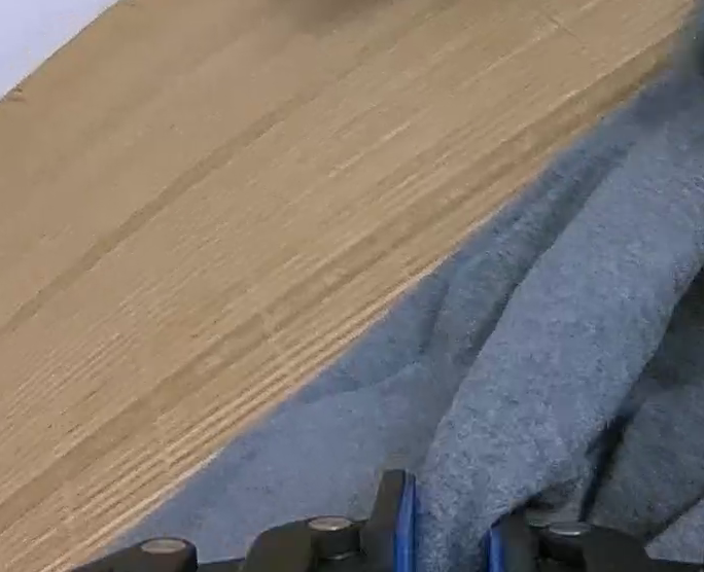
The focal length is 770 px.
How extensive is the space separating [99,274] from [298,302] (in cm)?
14.5

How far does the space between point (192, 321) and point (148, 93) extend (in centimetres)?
22.2

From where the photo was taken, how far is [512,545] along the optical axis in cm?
10.2

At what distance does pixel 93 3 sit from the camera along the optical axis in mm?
661

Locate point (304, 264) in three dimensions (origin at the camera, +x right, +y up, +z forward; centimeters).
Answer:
(-2.0, 0.9, 32.1)

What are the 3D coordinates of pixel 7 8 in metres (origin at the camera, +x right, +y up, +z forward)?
(-0.327, 0.255, 0.634)

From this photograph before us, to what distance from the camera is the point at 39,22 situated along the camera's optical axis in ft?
2.14

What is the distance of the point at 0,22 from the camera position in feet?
2.10

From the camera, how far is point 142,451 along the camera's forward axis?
1.016 feet

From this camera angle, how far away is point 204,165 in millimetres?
403

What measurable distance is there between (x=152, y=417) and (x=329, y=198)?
12.2 cm

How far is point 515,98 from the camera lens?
31.6 cm

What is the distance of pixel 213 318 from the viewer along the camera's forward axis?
0.33 metres

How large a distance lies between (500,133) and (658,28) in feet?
0.28

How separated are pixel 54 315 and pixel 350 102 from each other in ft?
0.64

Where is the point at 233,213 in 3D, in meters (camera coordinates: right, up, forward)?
(-0.057, 0.034, 0.365)

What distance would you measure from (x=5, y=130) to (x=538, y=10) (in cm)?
46.7

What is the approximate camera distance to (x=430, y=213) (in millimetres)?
302
